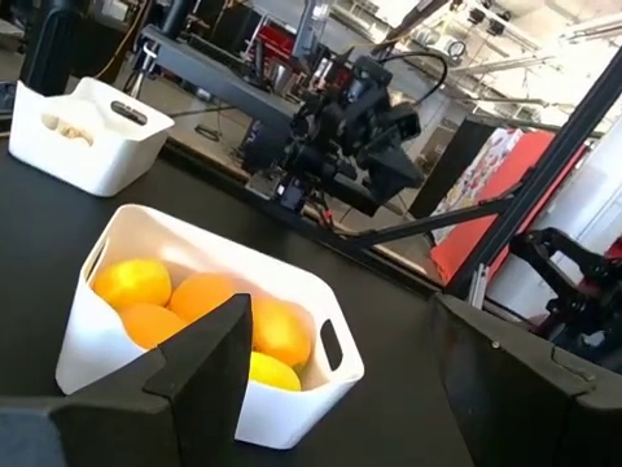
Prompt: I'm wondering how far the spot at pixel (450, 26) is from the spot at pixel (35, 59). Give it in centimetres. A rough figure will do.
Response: About 536 centimetres.

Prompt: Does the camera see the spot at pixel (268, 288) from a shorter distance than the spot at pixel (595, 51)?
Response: Yes.

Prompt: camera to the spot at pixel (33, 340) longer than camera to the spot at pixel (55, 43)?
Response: No.

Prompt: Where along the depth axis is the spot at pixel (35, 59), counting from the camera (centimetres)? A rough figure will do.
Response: About 137 centimetres.

